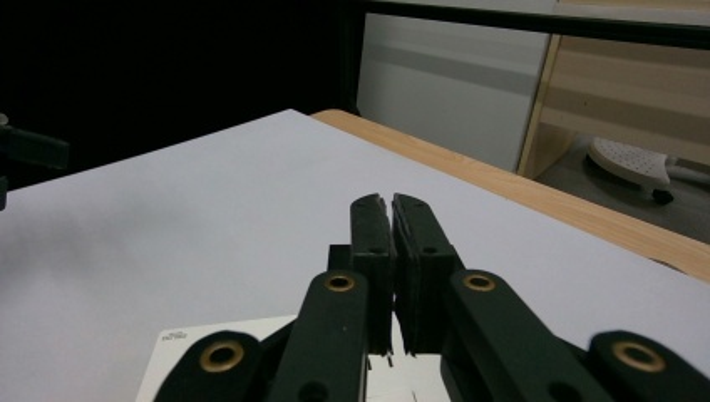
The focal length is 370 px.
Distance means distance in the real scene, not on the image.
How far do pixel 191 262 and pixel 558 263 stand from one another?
0.319 m

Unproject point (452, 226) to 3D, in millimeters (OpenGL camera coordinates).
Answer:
(96, -26, -357)

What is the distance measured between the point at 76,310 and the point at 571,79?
1424 mm

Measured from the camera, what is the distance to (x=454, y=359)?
2.72 inches

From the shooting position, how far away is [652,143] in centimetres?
114.4

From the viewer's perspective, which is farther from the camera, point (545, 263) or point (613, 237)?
point (613, 237)

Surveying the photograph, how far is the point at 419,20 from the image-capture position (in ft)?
4.772

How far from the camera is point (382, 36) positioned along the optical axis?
1.591 m

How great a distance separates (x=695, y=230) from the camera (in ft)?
4.169

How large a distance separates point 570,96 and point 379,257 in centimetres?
142.6

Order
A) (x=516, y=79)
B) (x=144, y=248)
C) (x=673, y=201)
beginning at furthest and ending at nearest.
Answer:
(x=673, y=201)
(x=516, y=79)
(x=144, y=248)

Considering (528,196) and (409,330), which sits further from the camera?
(528,196)

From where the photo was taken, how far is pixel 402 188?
0.417m

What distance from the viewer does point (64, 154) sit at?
31.3 cm

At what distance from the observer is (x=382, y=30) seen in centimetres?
158.1

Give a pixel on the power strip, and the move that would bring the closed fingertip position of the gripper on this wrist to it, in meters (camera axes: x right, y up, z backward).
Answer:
(163, 354), offset (-0.124, -0.086, -0.105)

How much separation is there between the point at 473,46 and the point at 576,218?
3.792ft

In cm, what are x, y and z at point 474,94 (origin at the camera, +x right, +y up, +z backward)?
(47.3, 41.7, -142.7)
